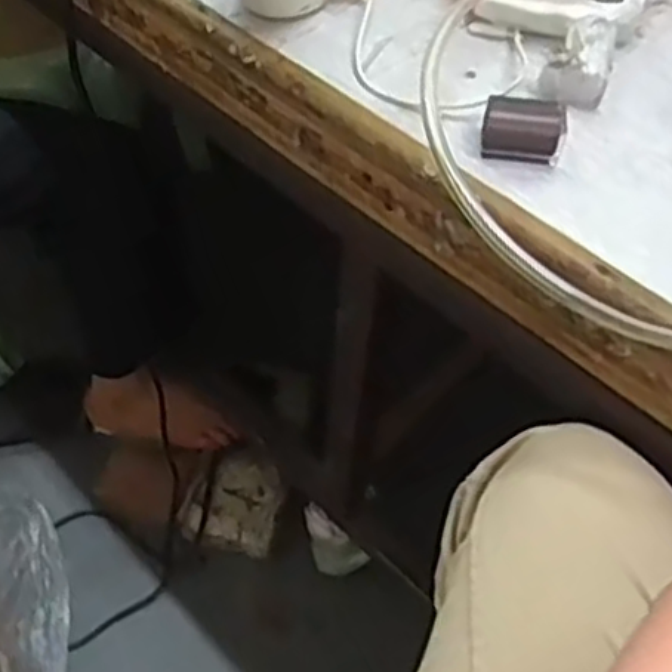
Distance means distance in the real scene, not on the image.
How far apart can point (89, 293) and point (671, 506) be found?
0.591 metres

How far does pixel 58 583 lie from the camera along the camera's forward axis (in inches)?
27.93

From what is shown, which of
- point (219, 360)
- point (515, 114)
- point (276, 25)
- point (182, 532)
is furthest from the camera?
point (182, 532)

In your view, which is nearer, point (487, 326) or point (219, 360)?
point (487, 326)

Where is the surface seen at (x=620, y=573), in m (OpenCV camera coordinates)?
(0.118, 0.099, 0.416)

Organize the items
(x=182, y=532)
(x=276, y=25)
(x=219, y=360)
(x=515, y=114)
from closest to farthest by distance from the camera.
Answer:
(x=515, y=114), (x=276, y=25), (x=219, y=360), (x=182, y=532)

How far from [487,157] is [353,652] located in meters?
0.743

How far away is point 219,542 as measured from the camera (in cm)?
106.4

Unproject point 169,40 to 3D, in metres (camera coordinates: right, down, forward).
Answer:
(-0.106, -0.188, 0.552)

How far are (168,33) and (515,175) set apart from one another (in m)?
0.235

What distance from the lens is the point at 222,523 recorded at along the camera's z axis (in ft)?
3.514

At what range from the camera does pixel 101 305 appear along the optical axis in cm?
88.7

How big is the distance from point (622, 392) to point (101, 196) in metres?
0.523

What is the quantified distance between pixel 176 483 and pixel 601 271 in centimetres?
75.6

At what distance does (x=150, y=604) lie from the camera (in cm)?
108.2

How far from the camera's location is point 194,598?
1085mm

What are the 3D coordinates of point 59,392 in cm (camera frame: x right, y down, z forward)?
(-37.4, 7.6, 119.7)

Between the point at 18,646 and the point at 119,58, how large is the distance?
43.4cm

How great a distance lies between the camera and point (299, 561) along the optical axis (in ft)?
3.537

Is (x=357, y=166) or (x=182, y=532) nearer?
(x=357, y=166)

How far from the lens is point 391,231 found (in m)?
0.509

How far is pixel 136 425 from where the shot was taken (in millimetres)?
1054
